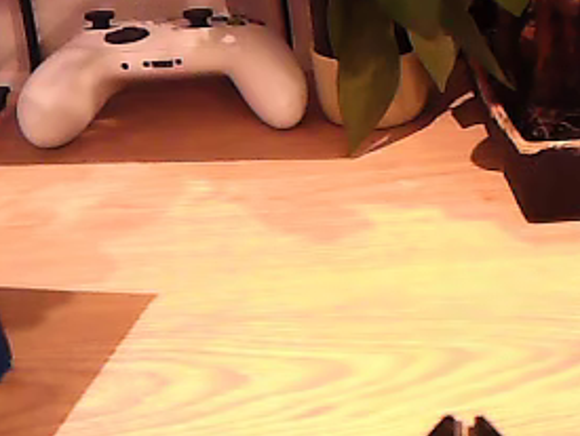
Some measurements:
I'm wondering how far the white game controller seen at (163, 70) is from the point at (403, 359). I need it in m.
0.28 m
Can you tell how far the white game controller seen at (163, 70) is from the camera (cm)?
58 cm
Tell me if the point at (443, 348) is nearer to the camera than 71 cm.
Yes
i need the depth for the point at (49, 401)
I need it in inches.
15 in
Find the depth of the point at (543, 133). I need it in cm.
47 cm
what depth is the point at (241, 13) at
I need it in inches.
22 in
